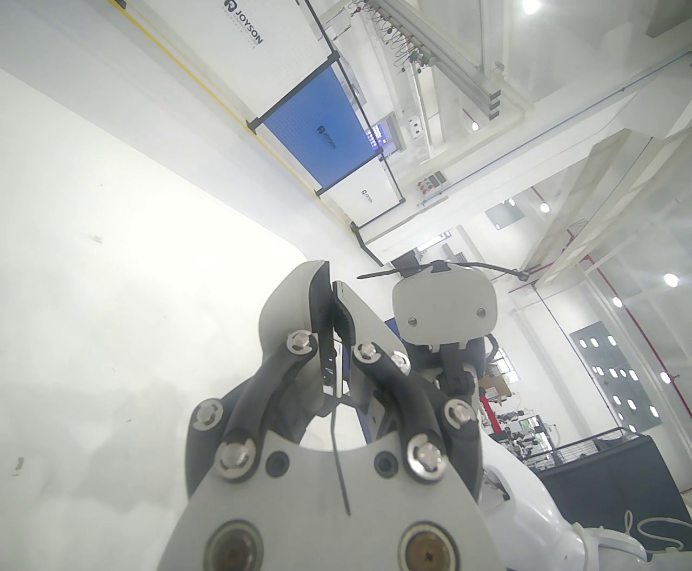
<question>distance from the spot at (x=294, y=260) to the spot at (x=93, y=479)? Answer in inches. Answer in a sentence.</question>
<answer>The vector from the spot at (x=294, y=260) to the spot at (x=93, y=479) has a length of 20.9 inches.</answer>
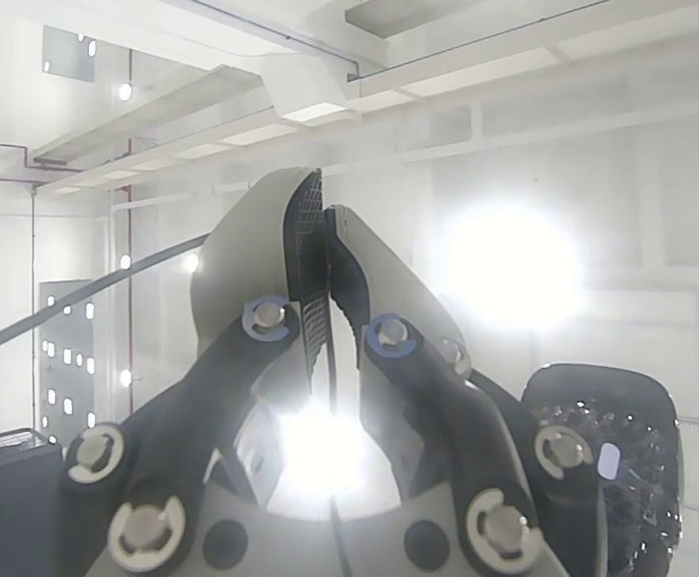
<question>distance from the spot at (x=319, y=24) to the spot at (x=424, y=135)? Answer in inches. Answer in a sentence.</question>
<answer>The vector from the spot at (x=319, y=24) to the spot at (x=424, y=135) has a length of 69.5 inches.</answer>
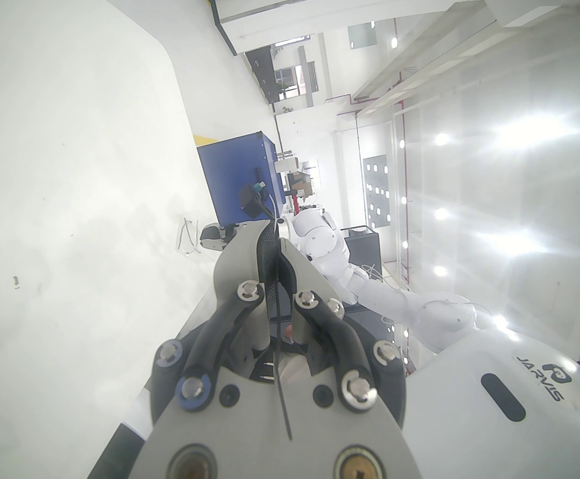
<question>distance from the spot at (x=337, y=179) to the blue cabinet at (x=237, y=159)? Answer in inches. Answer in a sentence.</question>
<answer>The vector from the spot at (x=337, y=179) to the blue cabinet at (x=237, y=159) has a length of 245.4 inches.</answer>
